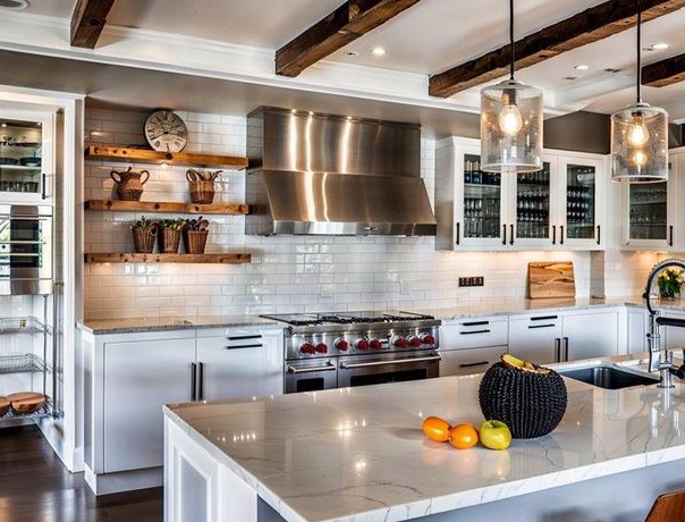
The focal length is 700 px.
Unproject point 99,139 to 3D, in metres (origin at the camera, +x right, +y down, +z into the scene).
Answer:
(-1.66, -0.83, 4.80)

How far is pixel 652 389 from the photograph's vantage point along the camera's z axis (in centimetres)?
273

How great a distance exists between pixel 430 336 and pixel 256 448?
10.5 ft

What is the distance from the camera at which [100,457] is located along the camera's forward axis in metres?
4.02

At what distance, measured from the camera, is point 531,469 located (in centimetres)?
176

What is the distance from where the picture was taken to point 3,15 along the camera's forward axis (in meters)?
3.49

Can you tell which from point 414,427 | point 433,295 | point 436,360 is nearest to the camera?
point 414,427

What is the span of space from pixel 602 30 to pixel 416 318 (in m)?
2.26

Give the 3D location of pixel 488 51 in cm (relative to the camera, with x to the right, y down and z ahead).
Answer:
(89, -127, 430)

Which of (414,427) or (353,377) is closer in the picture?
(414,427)

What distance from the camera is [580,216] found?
6352 mm

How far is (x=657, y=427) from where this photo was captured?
2159mm

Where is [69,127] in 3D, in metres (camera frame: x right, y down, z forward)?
(-1.69, -0.83, 4.37)

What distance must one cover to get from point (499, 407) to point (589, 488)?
1.98ft

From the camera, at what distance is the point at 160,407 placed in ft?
13.8

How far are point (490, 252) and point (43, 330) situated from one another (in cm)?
371

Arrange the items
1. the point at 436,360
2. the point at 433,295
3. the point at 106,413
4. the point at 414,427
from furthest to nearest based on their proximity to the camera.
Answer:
the point at 433,295 > the point at 436,360 > the point at 106,413 > the point at 414,427

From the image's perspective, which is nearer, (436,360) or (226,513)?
(226,513)

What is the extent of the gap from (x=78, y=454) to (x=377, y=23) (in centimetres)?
314

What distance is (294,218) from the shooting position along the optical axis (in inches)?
190

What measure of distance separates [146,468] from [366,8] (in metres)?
2.89

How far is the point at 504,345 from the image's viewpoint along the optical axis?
5.40 metres

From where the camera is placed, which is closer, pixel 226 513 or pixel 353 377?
pixel 226 513
